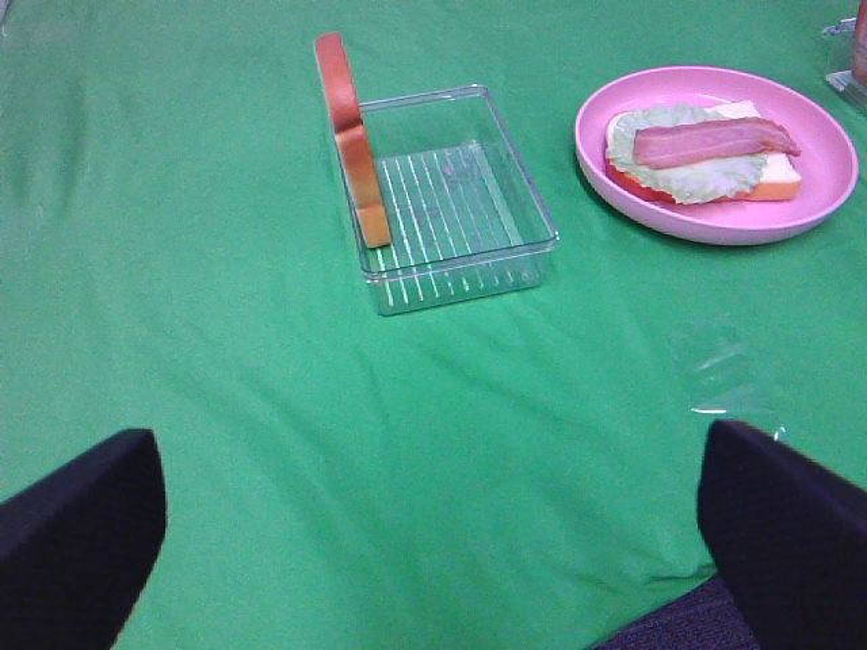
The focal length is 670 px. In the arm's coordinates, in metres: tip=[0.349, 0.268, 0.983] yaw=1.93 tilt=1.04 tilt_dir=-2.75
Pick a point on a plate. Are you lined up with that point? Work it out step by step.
Plate: pixel (717, 224)
Spot straight below the gripper: below the image
Gap right in the image ≈ 0.193 m
Gap up in the image ≈ 0.282 m
Image right, in the arm's axes = (cos(yaw), sin(yaw)) = (cos(1.93), sin(1.93)) = (-0.352, 0.936)
Image up, in the arm's axes = (-sin(yaw), cos(yaw)) = (-0.936, -0.352)
Move = gap right × image right + gap up × image up = 0.193 × (-0.352, 0.936) + 0.282 × (-0.936, -0.352) = (-0.332, 0.081) m
Target = tip + move = (0.349, 0.268) + (-0.332, 0.081) = (0.017, 0.349) m
Distance to move = √((-0.332)² + 0.081²) = 0.342 m
Lined up (within 0.02 m)? 0.342 ≥ 0.02, so no
